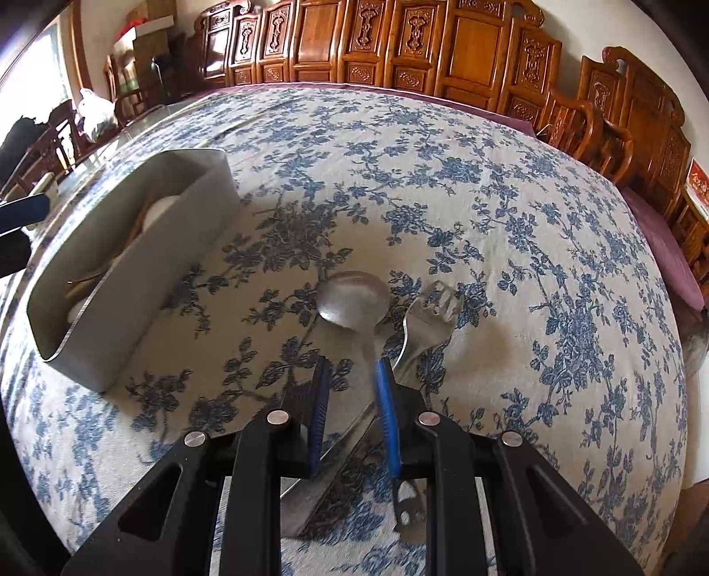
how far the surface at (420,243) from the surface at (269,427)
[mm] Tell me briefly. About 165 mm.
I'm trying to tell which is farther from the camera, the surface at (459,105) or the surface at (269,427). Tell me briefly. The surface at (459,105) is the farther one.
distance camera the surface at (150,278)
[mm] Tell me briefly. Roughly 143 mm.
